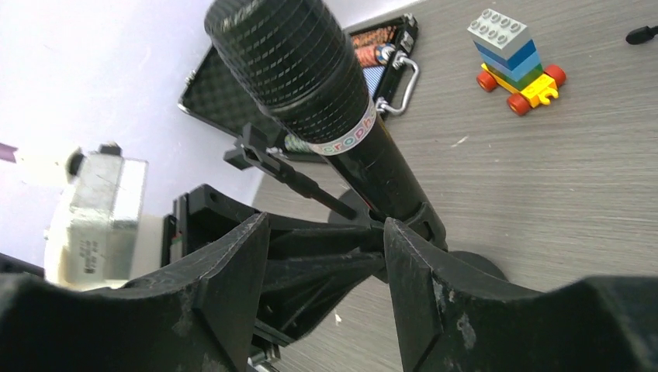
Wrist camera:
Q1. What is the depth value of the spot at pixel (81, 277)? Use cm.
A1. Roughly 13.8 cm from the viewpoint.

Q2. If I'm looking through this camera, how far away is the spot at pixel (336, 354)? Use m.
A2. Its depth is about 0.433 m.

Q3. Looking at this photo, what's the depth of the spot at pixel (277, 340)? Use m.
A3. It's about 0.208 m away.

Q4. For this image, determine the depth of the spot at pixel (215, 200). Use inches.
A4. 7.6 in or so.

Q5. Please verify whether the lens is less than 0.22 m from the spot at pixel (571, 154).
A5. No.

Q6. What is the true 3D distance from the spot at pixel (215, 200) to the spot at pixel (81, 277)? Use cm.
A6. Best guess: 7.3 cm.

